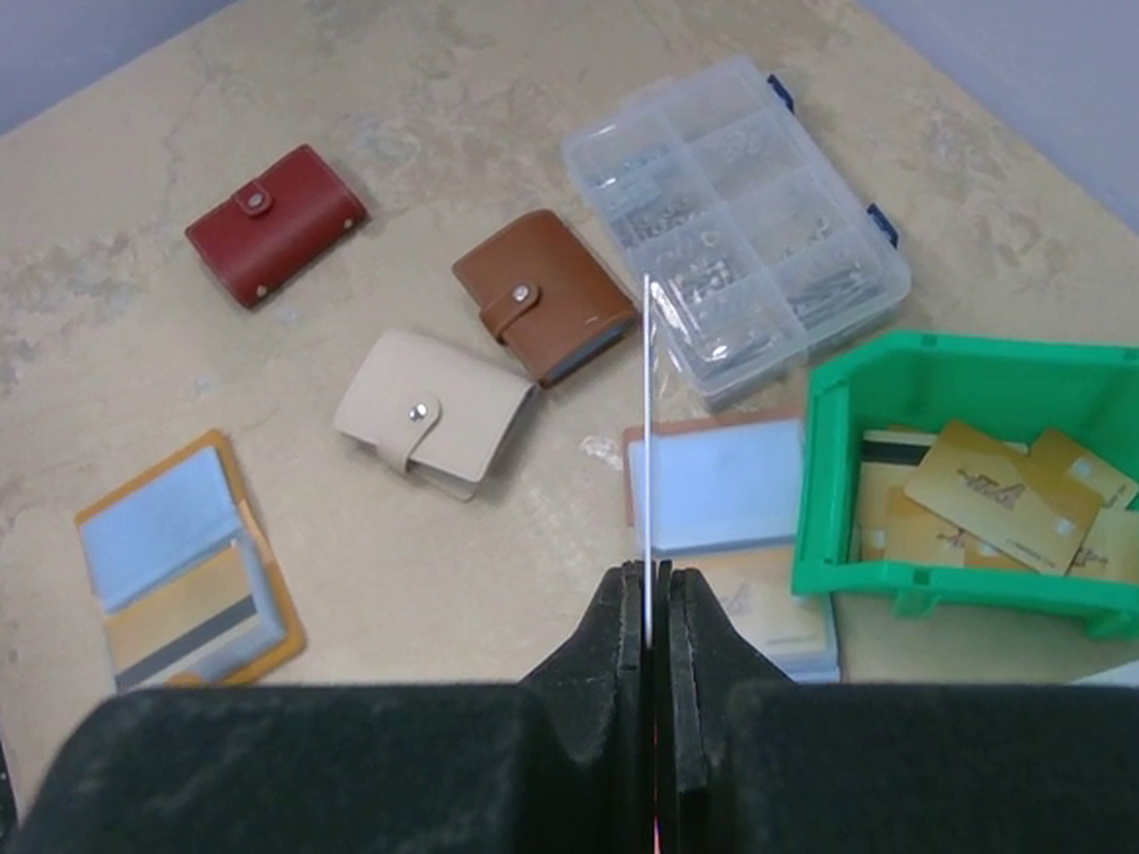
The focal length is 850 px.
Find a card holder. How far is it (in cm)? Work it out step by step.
Pixel: (432, 403)
Edge pixels: (396, 469), (460, 352)
Size in pixels = √((460 − 396)² + (469 − 352)²) = 133 px
Physical size ≈ 7.8 cm
Distance from the camera = focal length × physical size / size in pixels = 850 × 7.8 / 133 = 49.8 cm
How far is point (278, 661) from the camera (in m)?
0.465
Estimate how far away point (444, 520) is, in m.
0.488
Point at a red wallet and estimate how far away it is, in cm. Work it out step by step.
Pixel: (290, 213)
Edge pixels: (214, 271), (339, 178)
Size in pixels = √((339 − 214)² + (271 − 178)²) = 156 px
Physical size ≈ 10.3 cm
Distance from the camera = focal length × physical size / size in pixels = 850 × 10.3 / 156 = 56.1 cm
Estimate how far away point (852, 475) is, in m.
0.437
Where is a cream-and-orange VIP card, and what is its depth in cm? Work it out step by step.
Pixel: (979, 483)
Edge pixels: (928, 452), (1081, 539)
Size in pixels = √((1081 − 928)² + (539 − 452)²) = 176 px
Physical size ≈ 8.5 cm
Distance from the camera = focal length × physical size / size in pixels = 850 × 8.5 / 176 = 41.1 cm
